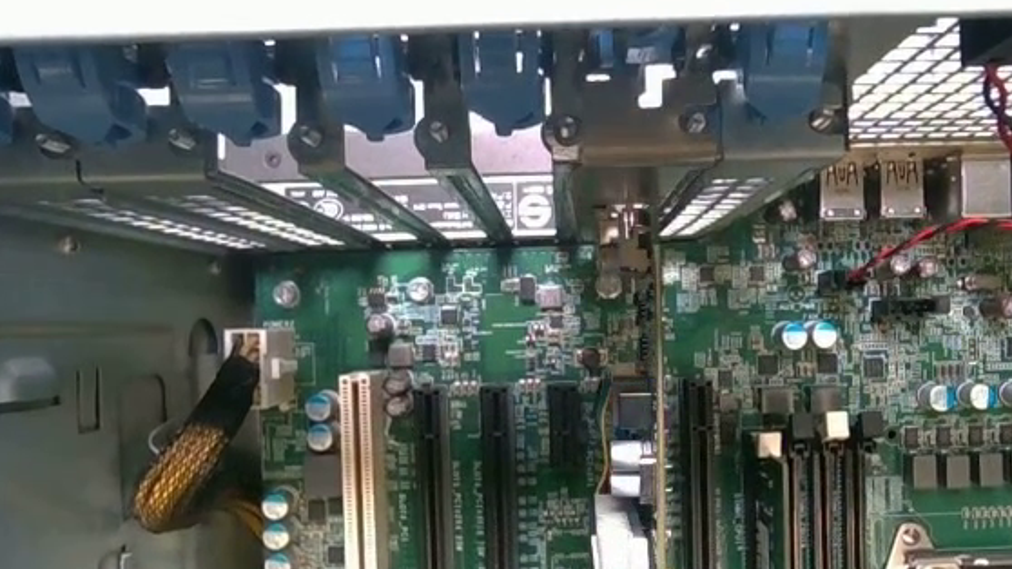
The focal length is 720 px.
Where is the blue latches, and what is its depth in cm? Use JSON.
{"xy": [360, 77], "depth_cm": 10.0}
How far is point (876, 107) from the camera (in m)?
0.157
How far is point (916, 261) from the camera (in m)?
0.217
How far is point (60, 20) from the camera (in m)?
0.071
